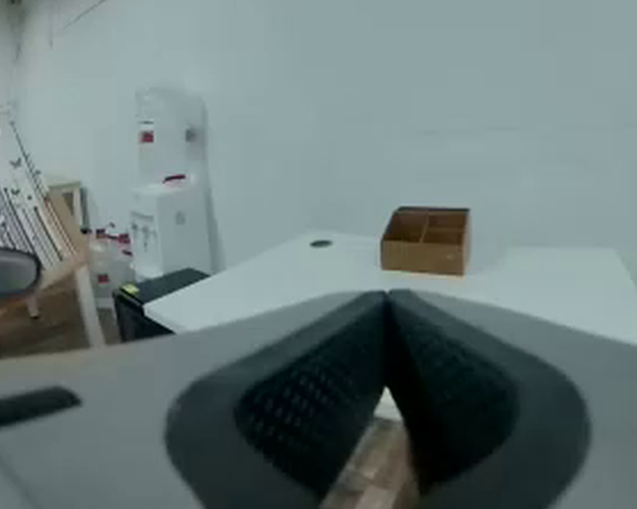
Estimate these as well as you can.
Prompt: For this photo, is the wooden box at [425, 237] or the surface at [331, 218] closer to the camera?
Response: wooden box at [425, 237]

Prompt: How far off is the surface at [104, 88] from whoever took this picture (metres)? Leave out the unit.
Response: 2.216

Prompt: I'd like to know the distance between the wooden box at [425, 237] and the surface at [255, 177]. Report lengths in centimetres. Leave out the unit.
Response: 96.1

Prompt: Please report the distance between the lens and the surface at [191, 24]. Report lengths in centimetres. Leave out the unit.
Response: 153.3

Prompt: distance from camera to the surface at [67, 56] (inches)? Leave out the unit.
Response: 101.7

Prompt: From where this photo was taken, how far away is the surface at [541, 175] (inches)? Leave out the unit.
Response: 35.6

